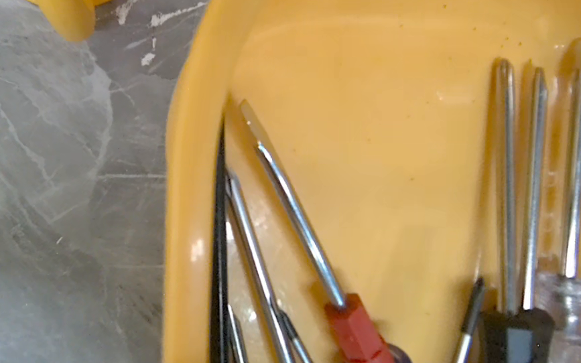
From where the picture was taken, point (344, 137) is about 6.2 inches away.
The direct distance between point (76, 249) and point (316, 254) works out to 4.0 inches.
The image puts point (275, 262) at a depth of 5.9 inches.
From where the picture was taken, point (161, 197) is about 7.5 inches away.
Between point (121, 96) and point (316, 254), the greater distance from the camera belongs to point (121, 96).
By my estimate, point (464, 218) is 6.8 inches from the camera.
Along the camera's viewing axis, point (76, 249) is 7.0 inches out.
